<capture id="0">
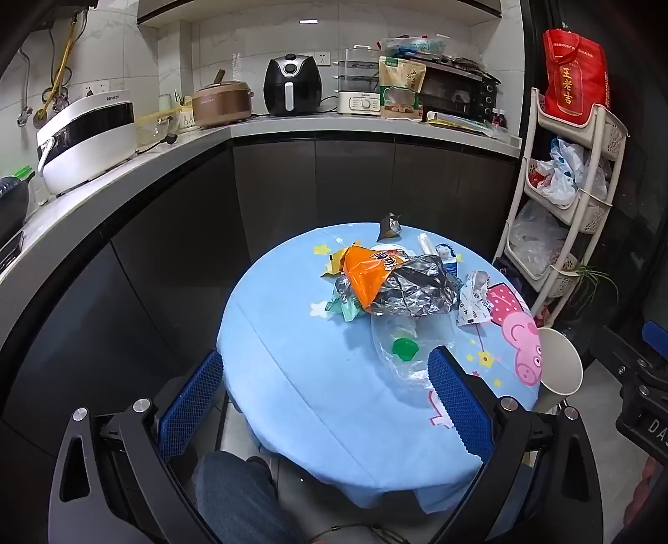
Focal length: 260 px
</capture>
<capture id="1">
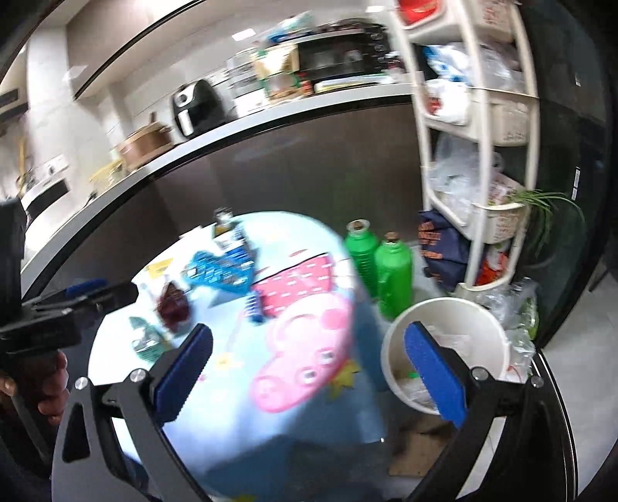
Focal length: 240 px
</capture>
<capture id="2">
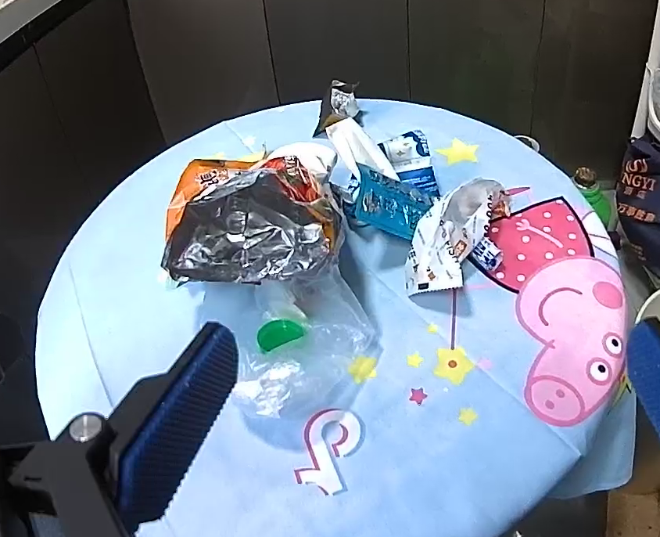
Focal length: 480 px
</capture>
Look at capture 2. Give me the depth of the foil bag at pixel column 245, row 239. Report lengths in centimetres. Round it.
30
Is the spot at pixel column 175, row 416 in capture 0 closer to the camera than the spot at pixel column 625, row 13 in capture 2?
Yes.
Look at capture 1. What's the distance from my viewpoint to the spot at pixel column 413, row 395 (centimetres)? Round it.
31
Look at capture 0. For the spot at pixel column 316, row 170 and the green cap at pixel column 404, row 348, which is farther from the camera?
spot at pixel column 316, row 170
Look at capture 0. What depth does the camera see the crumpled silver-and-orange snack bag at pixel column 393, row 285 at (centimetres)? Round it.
27
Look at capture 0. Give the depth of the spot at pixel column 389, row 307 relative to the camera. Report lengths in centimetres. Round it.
28
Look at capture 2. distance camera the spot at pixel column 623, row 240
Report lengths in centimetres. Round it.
109
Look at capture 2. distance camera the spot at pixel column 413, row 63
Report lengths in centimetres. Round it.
97
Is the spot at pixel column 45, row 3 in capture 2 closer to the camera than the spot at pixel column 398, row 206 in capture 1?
Yes.
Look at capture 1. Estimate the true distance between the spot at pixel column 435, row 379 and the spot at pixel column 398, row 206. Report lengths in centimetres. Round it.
105
